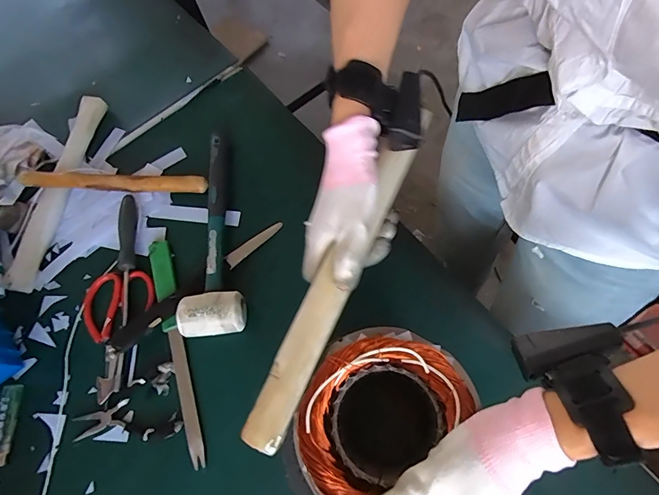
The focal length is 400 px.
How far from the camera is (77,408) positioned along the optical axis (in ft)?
1.538

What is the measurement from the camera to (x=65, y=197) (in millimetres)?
560

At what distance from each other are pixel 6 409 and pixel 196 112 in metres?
0.449

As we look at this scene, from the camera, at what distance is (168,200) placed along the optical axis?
1.834 ft

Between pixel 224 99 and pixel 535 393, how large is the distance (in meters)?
0.565

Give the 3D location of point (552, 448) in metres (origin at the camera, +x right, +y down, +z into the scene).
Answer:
(0.138, 0.124, 0.251)

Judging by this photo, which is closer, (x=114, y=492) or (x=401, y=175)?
(x=401, y=175)

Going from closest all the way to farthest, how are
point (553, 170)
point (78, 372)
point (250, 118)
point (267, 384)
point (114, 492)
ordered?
1. point (267, 384)
2. point (553, 170)
3. point (114, 492)
4. point (78, 372)
5. point (250, 118)

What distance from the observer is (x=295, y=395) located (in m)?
0.309

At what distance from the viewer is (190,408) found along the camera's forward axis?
452mm

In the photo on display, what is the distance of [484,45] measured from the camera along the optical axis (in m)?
0.382

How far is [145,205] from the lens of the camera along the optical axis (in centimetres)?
55.8

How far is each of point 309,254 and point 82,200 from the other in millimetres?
381

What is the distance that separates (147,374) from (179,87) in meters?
0.435

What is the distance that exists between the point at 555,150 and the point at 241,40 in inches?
69.32

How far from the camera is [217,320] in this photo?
0.454 meters

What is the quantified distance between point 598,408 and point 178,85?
0.668 m

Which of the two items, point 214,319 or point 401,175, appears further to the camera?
point 214,319

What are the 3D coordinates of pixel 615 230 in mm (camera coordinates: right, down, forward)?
(252, -15, 353)

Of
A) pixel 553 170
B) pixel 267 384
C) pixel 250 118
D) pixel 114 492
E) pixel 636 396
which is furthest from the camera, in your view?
pixel 250 118

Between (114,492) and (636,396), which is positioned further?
(114,492)

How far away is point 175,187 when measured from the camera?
1.817 ft

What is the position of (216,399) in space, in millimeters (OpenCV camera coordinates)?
(-126, 169, 452)
